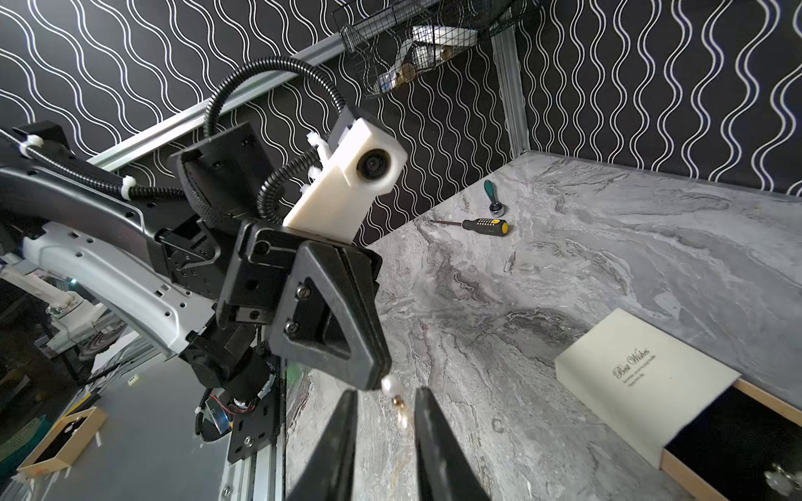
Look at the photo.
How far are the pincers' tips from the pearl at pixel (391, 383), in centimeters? 2.8
